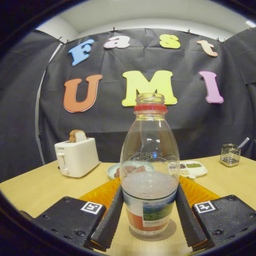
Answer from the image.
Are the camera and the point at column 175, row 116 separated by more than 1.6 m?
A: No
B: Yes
A
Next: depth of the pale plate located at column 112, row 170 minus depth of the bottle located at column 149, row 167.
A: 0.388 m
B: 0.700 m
A
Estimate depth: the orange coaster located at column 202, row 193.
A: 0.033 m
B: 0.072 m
B
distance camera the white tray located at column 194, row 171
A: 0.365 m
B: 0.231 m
A
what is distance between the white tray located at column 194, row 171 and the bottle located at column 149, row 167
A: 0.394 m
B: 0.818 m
A
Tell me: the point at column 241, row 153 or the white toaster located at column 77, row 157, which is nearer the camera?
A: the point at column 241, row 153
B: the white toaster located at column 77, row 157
B
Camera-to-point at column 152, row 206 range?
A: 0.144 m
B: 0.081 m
B
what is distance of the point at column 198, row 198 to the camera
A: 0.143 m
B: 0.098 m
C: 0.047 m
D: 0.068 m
D
